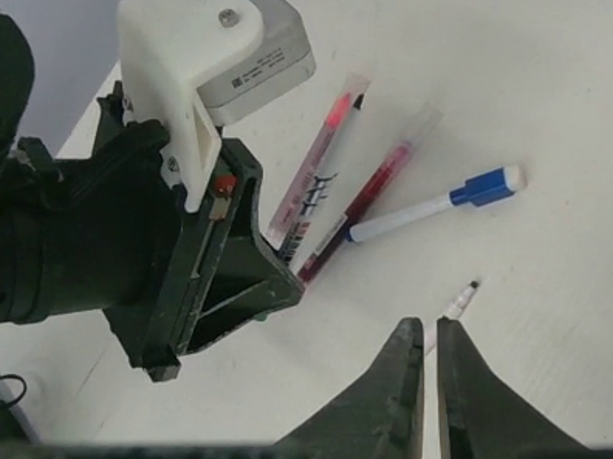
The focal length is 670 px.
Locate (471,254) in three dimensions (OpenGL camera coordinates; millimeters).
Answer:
(89, -13, -348)

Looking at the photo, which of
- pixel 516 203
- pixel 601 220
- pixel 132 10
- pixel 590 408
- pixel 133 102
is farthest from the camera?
pixel 516 203

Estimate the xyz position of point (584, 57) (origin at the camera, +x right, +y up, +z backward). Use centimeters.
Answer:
(15.1, 9.4, -34.5)

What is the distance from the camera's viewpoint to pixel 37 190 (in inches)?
9.39

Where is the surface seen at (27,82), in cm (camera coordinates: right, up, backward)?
(-6.6, 3.6, -18.0)

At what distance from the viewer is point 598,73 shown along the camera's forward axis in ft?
1.103

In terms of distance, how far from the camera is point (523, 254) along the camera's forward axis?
329 mm

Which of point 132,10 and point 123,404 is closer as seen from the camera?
point 132,10

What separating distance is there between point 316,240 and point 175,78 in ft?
0.717

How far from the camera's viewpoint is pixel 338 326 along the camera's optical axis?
39.0 centimetres

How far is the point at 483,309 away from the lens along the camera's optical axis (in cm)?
33.3

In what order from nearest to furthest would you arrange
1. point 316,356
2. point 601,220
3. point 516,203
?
point 601,220 → point 516,203 → point 316,356

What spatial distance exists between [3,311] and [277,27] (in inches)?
5.08

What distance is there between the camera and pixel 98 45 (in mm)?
726

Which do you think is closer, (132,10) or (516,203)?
(132,10)

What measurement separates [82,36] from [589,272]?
0.577m

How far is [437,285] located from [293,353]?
101mm

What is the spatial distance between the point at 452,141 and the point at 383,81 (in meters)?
0.076

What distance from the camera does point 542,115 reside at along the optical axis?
0.349 m

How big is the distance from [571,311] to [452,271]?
0.071 meters

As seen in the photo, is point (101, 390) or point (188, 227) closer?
point (188, 227)

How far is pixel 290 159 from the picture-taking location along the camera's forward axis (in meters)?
0.463

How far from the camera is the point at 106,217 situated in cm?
25.0
